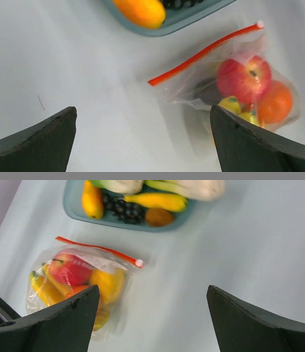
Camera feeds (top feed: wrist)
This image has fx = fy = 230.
Whether the zipper near (205, 54) is to the gripper's right. (Y/N) -> Y
how far forward along the approach axis is the zipper near (205, 54) relative to the finger tips -> roughly 21.3 cm
